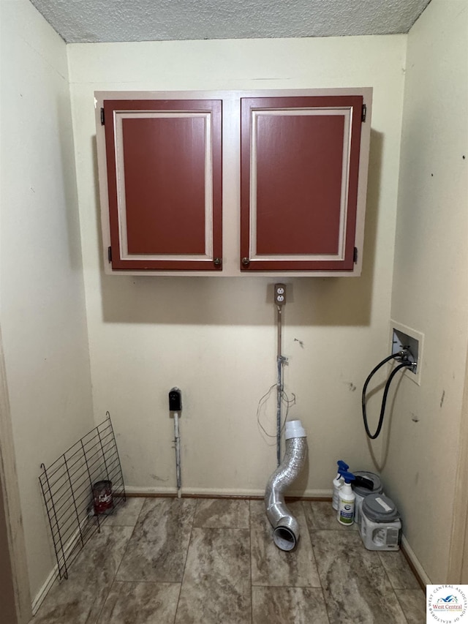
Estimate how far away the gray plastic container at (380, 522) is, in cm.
139.6
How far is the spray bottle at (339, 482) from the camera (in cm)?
160.0
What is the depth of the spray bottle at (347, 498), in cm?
153.3
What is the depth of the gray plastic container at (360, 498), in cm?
155.6
